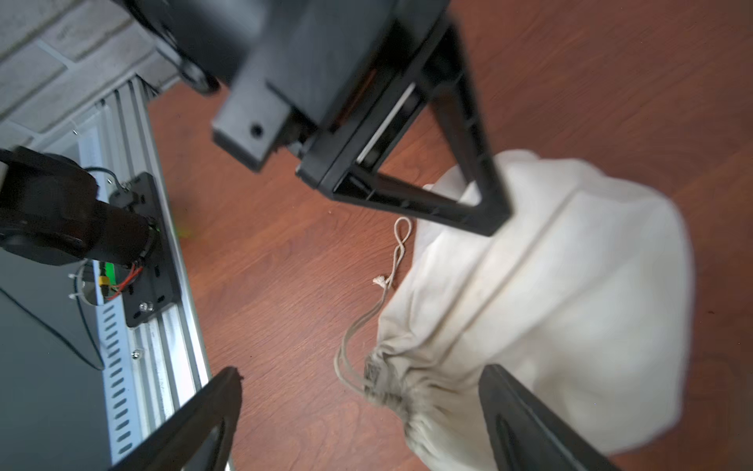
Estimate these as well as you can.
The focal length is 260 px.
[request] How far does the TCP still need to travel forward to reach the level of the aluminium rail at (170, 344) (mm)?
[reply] Around 155 mm to go.
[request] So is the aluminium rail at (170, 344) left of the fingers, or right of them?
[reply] For the aluminium rail at (170, 344), it's left.
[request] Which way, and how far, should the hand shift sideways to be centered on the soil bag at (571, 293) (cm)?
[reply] 9.3 cm to the right to line up with the soil bag at (571, 293).
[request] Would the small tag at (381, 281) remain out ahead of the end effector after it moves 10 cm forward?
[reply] Yes
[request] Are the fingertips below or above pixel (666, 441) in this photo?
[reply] In the photo, the fingertips are above pixel (666, 441).
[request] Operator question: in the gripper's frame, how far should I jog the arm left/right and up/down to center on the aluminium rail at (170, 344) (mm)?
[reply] The in-plane displacement from the gripper axis to the aluminium rail at (170, 344) amounts to 226 mm to the left and 158 mm down.
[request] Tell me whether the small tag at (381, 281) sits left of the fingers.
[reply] No
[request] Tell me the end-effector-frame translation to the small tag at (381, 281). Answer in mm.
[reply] The hand-frame displacement from the fingertips to the small tag at (381, 281) is 16 mm to the right, 76 mm down and 158 mm forward.
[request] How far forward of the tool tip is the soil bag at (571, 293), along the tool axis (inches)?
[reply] About 1.3 in.
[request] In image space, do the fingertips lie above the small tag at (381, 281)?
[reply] No.
